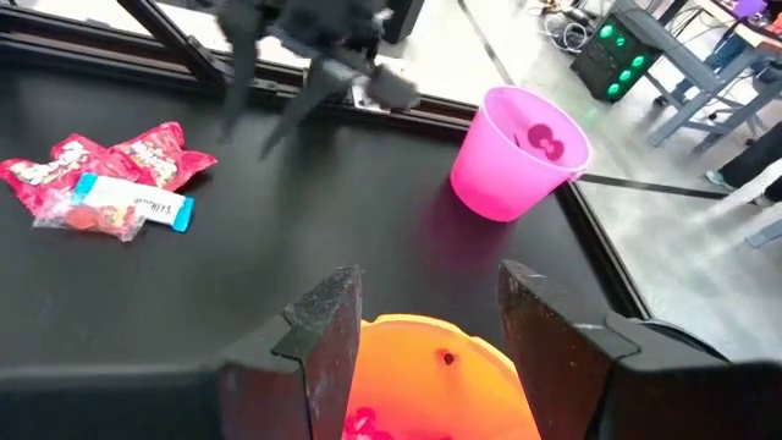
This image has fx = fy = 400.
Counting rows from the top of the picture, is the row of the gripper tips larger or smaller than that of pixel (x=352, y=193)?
The row number is larger for the gripper tips.
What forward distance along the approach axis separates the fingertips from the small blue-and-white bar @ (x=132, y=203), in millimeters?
229 mm forward.
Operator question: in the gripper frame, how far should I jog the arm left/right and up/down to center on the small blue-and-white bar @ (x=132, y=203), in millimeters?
You'd move 234 mm to the left and 52 mm down.
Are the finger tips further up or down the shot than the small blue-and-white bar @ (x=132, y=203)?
In the shot, the finger tips appear further down.
